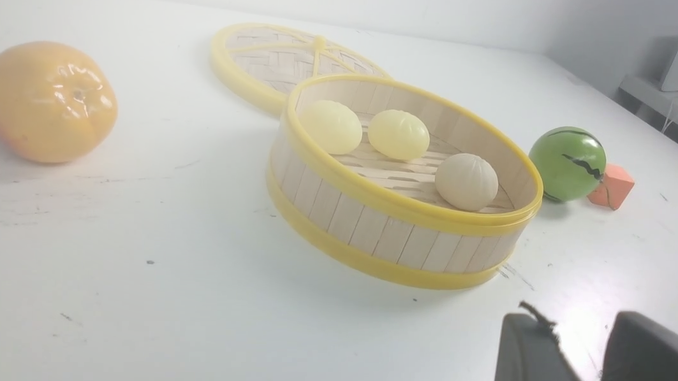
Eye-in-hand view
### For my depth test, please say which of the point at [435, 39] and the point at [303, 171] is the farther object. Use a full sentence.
Comparing the point at [435, 39] with the point at [303, 171], the object at greater depth is the point at [435, 39].

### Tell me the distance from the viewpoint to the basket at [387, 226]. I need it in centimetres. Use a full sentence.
The depth of the basket at [387, 226] is 39.1 cm.

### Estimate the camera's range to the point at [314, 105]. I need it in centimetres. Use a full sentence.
Looking through the camera, the point at [314, 105] is about 47.1 cm away.

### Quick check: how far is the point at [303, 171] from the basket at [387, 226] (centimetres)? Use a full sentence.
From the point at [303, 171] to the basket at [387, 226] it is 7.4 cm.

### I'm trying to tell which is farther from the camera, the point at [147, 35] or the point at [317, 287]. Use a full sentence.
Seen from the camera, of the point at [147, 35] and the point at [317, 287] the further one is the point at [147, 35].

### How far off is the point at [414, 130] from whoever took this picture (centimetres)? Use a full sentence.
The picture puts the point at [414, 130] at a depth of 48.7 cm.

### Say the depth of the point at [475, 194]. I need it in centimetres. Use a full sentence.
Measured from the camera, the point at [475, 194] is 44.7 cm away.

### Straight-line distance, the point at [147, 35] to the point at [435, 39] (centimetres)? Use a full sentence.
distance from the point at [147, 35] to the point at [435, 39] is roughly 54.6 cm

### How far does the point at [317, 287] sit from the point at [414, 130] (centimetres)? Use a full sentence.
The direct distance between the point at [414, 130] and the point at [317, 287] works out to 17.3 cm.

